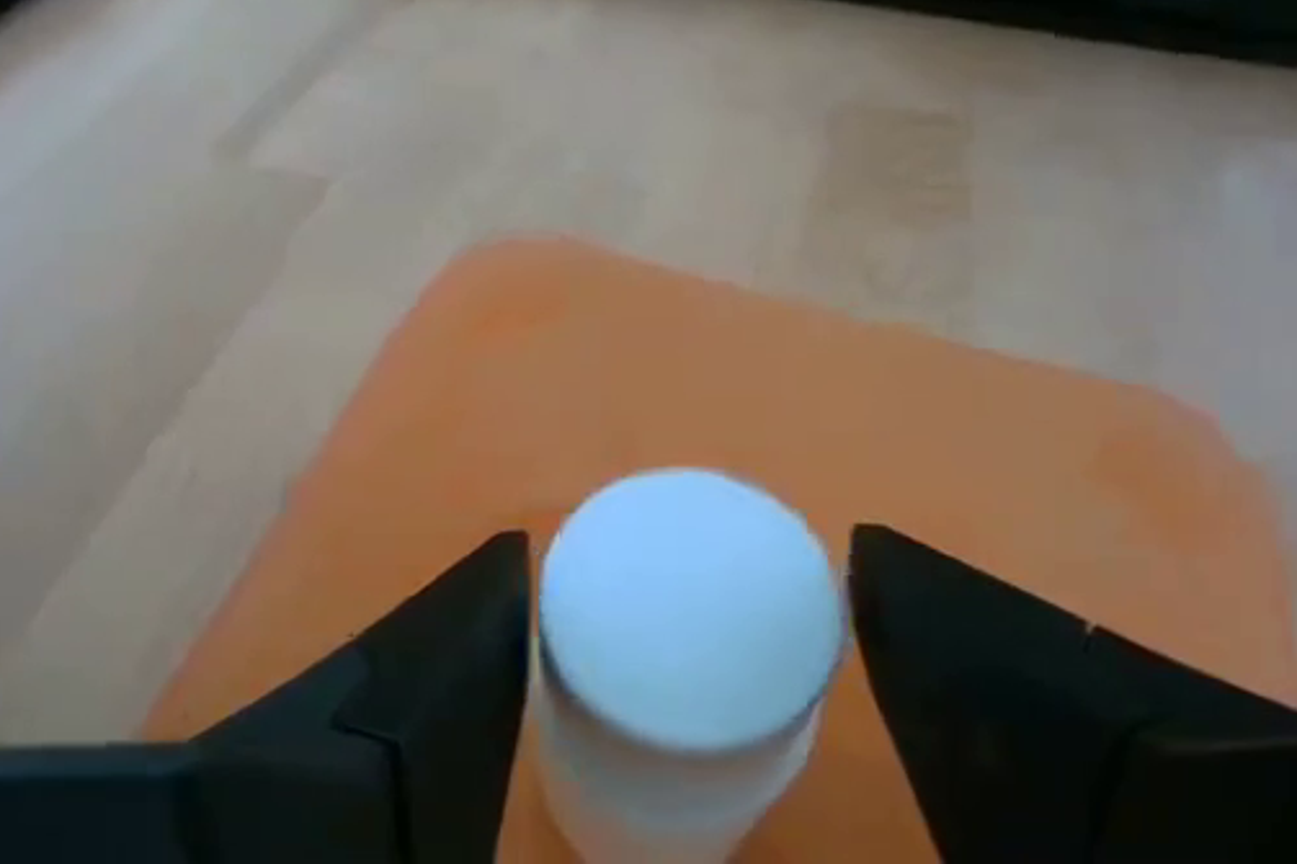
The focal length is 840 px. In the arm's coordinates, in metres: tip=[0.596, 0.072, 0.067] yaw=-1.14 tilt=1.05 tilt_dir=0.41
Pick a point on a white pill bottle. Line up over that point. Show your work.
White pill bottle: at (684, 658)
Spot straight below the gripper: (684, 552)
Error right in the image ≈ -0.002 m
Error up in the image ≈ -0.019 m
Image right, in the arm's axes = (cos(yaw), sin(yaw)) = (cos(-1.14), sin(-1.14)) = (0.418, -0.909)
Image up, in the arm's axes = (-sin(yaw), cos(yaw)) = (0.909, 0.418)
Move = error right × image right + error up × image up = -0.002 × (0.418, -0.909) + (-0.019) × (0.909, 0.418) = (-0.018, -0.006) m
Target = tip + move = (0.596, 0.072) + (-0.018, -0.006) = (0.578, 0.066) m
Length of the move = √((-0.018)² + (-0.006)²) = 0.019 m
Lined up to begin with (within 0.02 m)? 0.019 < 0.02, so yes
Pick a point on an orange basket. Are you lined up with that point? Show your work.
Orange basket: at (988, 475)
Spot straight below the gripper: (684, 552)
Error right in the image ≈ 0.081 m
Error up in the image ≈ 0.056 m
Image right, in the arm's axes = (cos(yaw), sin(yaw)) = (cos(-1.14), sin(-1.14)) = (0.418, -0.909)
Image up, in the arm's axes = (-sin(yaw), cos(yaw)) = (0.909, 0.418)
Move = error right × image right + error up × image up = 0.081 × (0.418, -0.909) + 0.056 × (0.909, 0.418) = (0.085, -0.050) m
Target = tip + move = (0.596, 0.072) + (0.085, -0.050) = (0.681, 0.022) m
Length of the move = √(0.085² + (-0.050)²) = 0.099 m
Lined up (within 0.02 m)? 0.099 ≥ 0.02, so no
